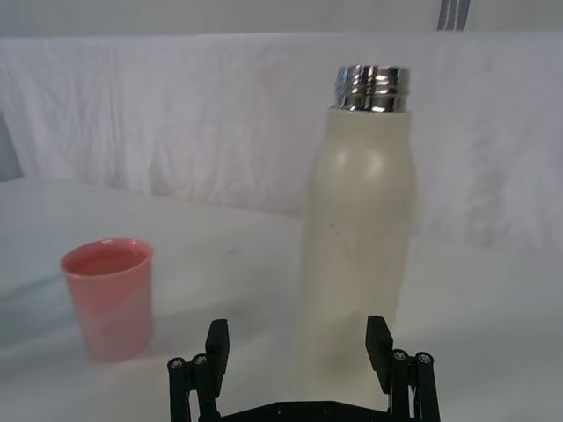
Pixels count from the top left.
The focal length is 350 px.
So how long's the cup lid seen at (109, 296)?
Estimated 10.0 cm.
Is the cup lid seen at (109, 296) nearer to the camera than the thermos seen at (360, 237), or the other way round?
The thermos is nearer.
